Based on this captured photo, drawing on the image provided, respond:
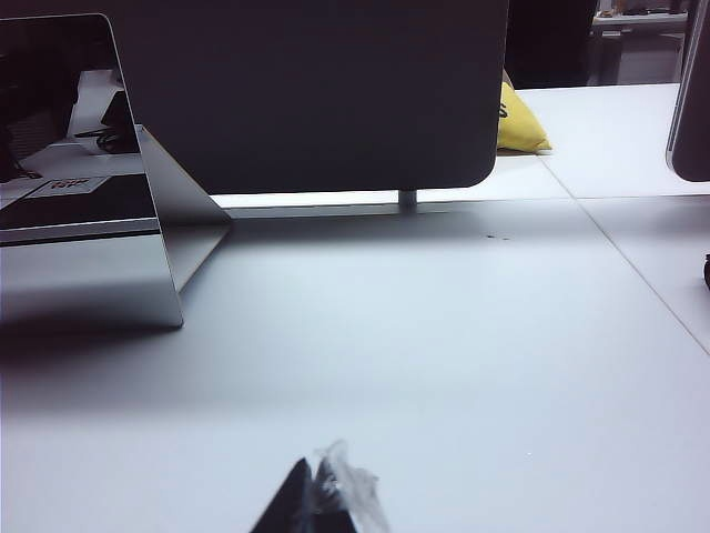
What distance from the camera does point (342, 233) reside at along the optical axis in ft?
1.89

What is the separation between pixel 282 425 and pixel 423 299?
0.18 meters

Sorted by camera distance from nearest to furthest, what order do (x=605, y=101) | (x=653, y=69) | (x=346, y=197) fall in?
(x=346, y=197), (x=605, y=101), (x=653, y=69)

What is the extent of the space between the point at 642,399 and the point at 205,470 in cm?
27.4

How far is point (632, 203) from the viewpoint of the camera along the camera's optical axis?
2.030 feet

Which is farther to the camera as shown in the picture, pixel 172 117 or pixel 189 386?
pixel 172 117

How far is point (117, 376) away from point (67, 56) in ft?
0.72

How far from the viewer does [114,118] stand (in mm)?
343

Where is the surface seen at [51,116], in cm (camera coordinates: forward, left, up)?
(33.6, 20.6, 9.9)

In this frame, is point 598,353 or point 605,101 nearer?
point 598,353

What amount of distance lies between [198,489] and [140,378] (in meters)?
0.12

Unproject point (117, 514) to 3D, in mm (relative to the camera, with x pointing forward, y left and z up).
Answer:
(266, 128, -131)

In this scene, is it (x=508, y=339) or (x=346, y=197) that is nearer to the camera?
(x=508, y=339)

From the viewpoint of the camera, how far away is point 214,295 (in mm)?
463

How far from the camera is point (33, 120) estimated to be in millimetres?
336

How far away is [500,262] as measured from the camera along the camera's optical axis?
0.50 m

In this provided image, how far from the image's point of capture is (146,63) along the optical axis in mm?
572

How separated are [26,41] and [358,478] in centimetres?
33.2

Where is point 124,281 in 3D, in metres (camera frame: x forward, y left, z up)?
(0.395, 0.184, -0.013)

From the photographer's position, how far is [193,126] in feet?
1.98

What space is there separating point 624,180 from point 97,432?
0.68 metres

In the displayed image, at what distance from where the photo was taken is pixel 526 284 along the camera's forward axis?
458 millimetres

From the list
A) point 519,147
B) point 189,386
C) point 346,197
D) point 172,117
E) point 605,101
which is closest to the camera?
point 189,386
